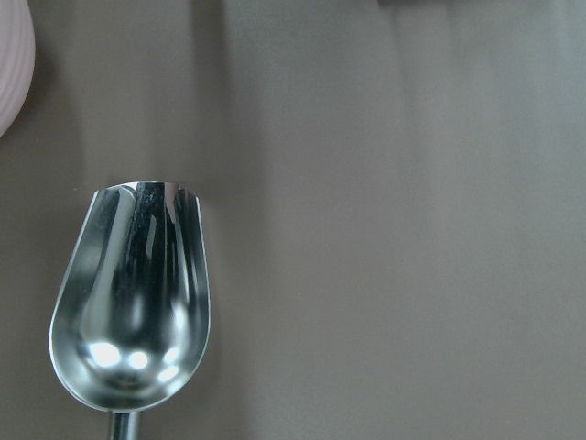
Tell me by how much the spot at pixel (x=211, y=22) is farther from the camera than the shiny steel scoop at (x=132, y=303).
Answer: 1.7 inches
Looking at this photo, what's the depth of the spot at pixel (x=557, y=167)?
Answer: 12.2 inches
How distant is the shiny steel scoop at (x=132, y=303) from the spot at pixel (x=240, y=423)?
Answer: 4.5 inches
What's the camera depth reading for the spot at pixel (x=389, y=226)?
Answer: 12.0 inches
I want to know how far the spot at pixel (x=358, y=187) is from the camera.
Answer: 12.0 inches
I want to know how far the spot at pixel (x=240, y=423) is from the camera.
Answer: 11.6 inches
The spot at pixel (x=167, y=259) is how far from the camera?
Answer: 10.9 inches
